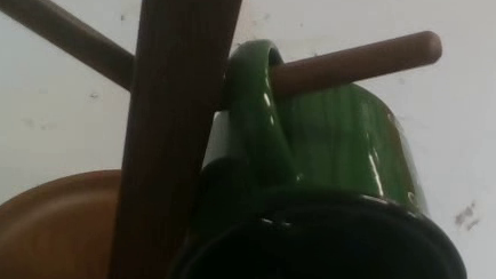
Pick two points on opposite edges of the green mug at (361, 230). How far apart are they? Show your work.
Actual span ~ 8.1 cm
Edges: (199, 186), (460, 258)
Apparent span = sqrt((460 - 199)**2 + (258 - 186)**2) = 271 px
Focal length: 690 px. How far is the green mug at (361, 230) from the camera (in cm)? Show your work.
Depth = focal length * actual span / apparent span = 690 * 8.1 / 271 = 20.6 cm
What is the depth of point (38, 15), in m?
0.18
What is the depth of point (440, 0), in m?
0.56
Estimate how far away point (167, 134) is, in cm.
19.4
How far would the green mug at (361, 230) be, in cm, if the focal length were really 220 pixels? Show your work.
Depth = focal length * actual span / apparent span = 220 * 8.1 / 271 = 6.6 cm
